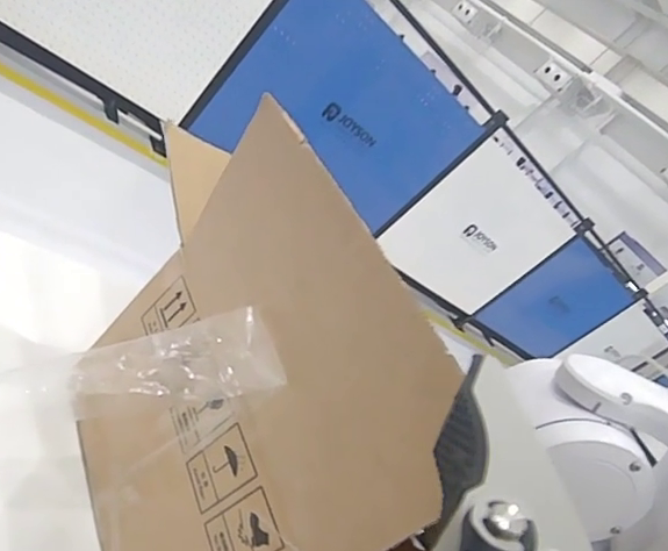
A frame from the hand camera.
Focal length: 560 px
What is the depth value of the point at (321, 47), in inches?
Roughly 105.9 inches from the viewpoint.

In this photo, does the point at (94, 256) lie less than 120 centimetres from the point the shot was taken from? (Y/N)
N.

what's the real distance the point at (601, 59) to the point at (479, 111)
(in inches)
It's about 160.0 inches.

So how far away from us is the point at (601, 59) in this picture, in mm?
The depth is 6619 millimetres.

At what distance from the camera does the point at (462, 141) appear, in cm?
Looks like 338.4 centimetres.

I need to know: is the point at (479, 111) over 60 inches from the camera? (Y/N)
Y.

